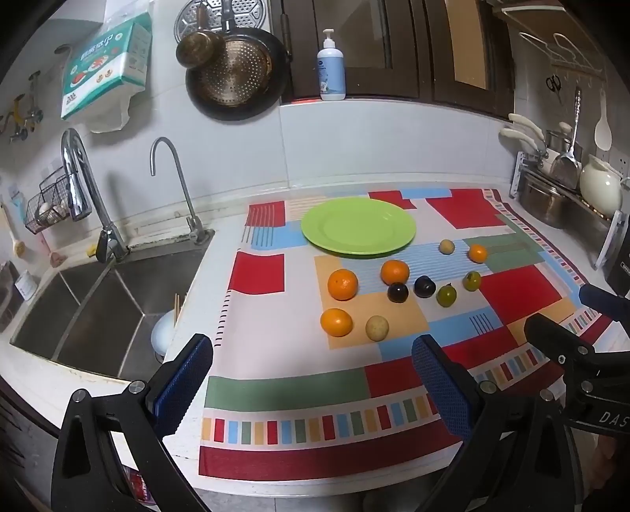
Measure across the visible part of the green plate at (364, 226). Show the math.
Real span ~ 21.8 cm
Opposite edges: (301, 226), (415, 226)
Span in the image = 415 - 301 = 114 px
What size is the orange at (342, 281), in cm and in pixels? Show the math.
Real span ~ 4.1 cm
Opposite edges: (342, 268), (342, 300)
Span in the image = 300 - 268 = 32 px
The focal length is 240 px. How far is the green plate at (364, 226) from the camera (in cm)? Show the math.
Distance = focal length * real span / span in the image = 240 * 21.8 / 114 = 45.9 cm
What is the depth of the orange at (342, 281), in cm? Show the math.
Distance = focal length * real span / span in the image = 240 * 4.1 / 32 = 30.7 cm
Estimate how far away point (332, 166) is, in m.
0.540
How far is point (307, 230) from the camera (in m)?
0.440
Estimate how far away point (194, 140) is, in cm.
46.1
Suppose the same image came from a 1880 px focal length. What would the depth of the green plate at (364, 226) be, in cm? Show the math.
Distance = focal length * real span / span in the image = 1880 * 21.8 / 114 = 359.5 cm
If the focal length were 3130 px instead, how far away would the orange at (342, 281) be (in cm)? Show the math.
Distance = focal length * real span / span in the image = 3130 * 4.1 / 32 = 401.0 cm
